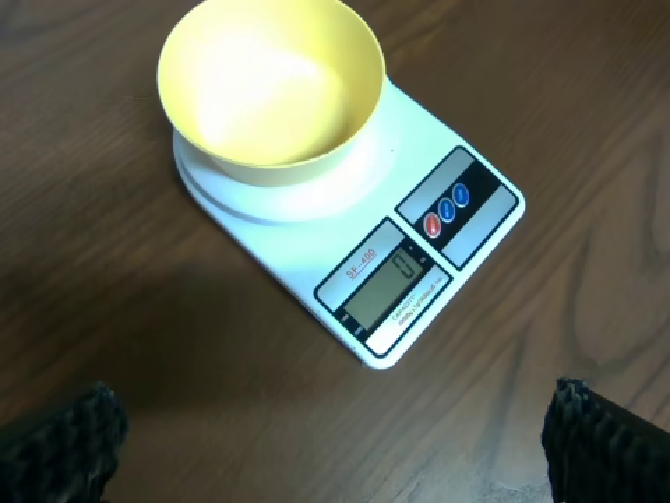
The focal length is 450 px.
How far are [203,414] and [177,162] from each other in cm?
15.2

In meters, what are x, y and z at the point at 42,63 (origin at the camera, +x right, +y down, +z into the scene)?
(-0.217, -0.139, 0.334)

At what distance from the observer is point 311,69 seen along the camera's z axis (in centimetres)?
28.4

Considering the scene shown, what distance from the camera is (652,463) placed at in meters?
0.069

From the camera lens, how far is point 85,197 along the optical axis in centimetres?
29.4

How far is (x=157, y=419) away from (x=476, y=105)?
0.990 feet

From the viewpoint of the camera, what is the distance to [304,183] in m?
0.258

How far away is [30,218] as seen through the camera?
0.287 meters

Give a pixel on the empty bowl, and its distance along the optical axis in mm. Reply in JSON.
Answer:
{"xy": [272, 91], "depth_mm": 281}

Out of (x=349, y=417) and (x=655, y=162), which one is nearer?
(x=349, y=417)

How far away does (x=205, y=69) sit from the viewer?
10.70 inches

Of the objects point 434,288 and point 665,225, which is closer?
point 434,288

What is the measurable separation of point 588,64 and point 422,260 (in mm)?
233

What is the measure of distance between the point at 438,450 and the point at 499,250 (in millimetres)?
130

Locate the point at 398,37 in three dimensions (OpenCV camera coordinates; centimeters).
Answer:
(5.1, -17.1, 36.1)

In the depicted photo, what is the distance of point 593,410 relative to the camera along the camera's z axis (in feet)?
0.275

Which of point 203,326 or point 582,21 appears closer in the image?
point 203,326

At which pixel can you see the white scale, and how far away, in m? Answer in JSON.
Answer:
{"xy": [426, 266], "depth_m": 0.273}

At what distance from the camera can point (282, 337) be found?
268 mm
